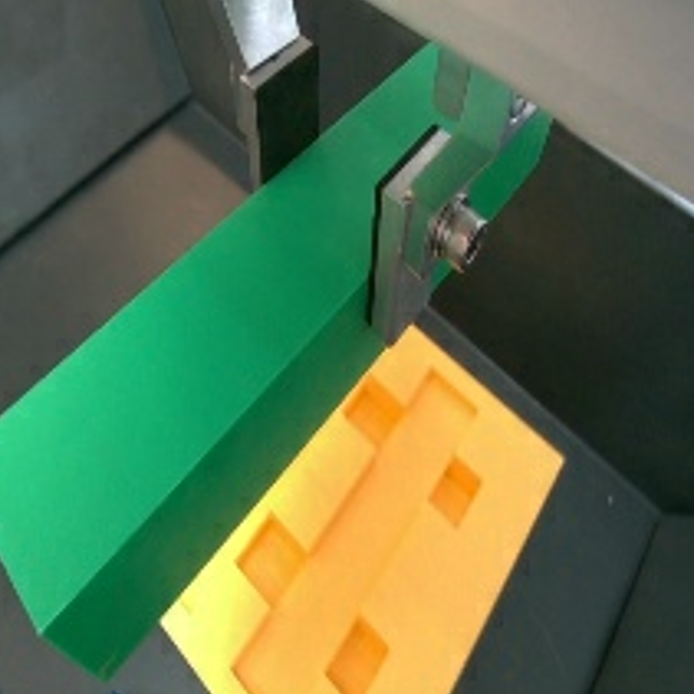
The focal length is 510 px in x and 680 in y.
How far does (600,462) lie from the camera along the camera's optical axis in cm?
41.2

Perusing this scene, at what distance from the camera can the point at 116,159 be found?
512mm

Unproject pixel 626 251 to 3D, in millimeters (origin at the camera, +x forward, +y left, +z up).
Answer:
(325, -170, 44)

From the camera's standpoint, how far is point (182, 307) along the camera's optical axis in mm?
119

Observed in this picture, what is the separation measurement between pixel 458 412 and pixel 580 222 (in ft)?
0.398

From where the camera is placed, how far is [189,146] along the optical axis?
528mm

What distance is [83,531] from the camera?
9.2 centimetres

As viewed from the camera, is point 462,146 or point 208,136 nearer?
point 462,146

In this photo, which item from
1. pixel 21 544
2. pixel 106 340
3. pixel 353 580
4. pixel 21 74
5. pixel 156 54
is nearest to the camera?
pixel 21 544

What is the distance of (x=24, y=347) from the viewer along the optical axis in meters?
0.410

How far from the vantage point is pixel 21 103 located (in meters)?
0.455

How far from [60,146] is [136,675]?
372mm

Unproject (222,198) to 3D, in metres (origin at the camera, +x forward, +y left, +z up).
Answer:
(0.500, 0.123, 0.109)

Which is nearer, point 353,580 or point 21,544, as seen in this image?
point 21,544

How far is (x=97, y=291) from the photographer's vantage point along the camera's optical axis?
1.444ft

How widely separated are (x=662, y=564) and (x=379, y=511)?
20.2 cm

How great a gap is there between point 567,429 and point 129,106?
47.3 cm

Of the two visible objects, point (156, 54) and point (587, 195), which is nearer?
point (587, 195)

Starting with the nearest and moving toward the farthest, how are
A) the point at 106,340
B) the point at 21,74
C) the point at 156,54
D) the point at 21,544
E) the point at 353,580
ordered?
the point at 21,544, the point at 106,340, the point at 353,580, the point at 21,74, the point at 156,54

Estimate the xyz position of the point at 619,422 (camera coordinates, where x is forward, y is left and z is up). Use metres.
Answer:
(0.386, -0.198, -0.042)

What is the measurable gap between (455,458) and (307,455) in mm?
99

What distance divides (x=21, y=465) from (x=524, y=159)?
6.36 inches

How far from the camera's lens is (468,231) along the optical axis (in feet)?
0.362
